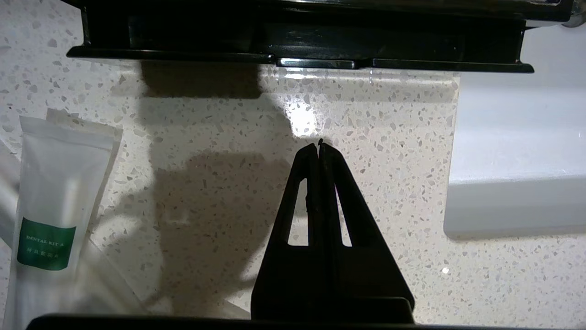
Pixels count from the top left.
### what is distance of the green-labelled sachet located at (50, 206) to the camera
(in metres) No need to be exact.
I'd say 0.17 m.

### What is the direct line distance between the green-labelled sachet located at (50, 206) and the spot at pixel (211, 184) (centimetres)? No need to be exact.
About 9 cm apart.

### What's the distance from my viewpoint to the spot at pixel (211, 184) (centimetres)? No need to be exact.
It's 20 cm away.

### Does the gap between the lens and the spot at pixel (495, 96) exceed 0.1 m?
yes

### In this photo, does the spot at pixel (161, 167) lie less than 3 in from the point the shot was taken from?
no

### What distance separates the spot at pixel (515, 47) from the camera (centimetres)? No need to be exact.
Looks like 15 cm.

